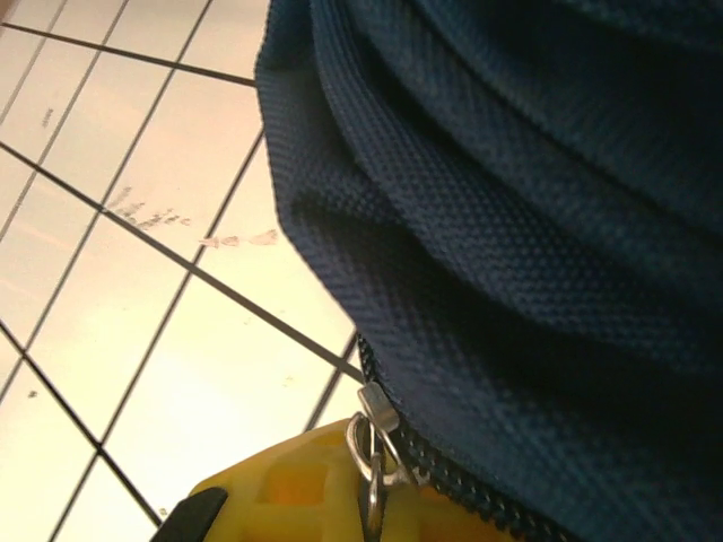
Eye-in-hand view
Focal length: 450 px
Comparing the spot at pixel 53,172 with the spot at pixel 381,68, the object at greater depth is the spot at pixel 53,172.
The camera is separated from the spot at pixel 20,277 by 296 mm.
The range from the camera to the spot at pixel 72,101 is 328 mm.
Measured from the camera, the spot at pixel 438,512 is 57 mm away.
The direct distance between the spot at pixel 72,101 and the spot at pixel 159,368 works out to 239 mm.
